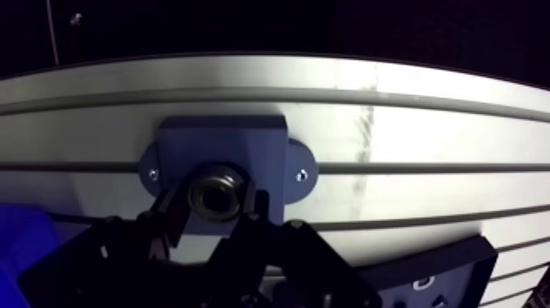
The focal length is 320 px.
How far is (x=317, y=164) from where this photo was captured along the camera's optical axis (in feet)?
0.702

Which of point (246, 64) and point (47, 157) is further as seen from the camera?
point (47, 157)

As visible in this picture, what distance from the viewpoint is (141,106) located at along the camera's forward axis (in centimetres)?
18.8

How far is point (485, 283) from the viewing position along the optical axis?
243 millimetres

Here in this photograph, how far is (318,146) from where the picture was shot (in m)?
0.203

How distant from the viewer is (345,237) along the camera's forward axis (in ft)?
0.786

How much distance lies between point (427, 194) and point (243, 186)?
14.7cm

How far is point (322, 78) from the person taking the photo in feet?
0.602

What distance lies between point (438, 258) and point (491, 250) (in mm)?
54

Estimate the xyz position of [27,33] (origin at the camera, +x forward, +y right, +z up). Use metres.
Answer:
(0.945, -1.036, 0.548)

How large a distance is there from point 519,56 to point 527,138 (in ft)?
4.164

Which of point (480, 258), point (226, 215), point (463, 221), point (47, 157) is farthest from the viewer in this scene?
point (463, 221)

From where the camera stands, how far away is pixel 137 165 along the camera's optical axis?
21.0cm

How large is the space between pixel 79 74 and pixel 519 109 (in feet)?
1.101

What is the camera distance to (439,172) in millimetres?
217

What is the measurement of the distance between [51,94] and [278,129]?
0.161 meters

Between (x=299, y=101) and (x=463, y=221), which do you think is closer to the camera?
(x=299, y=101)

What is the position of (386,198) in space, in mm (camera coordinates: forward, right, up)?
(223, 86, -27)

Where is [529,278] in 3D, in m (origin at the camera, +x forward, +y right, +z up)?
(0.299, 0.354, -0.159)

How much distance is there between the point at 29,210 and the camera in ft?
0.691

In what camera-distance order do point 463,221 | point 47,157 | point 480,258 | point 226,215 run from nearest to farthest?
point 226,215 < point 47,157 < point 480,258 < point 463,221

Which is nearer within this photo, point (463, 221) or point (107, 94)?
point (107, 94)

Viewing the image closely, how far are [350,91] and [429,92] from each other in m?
0.056
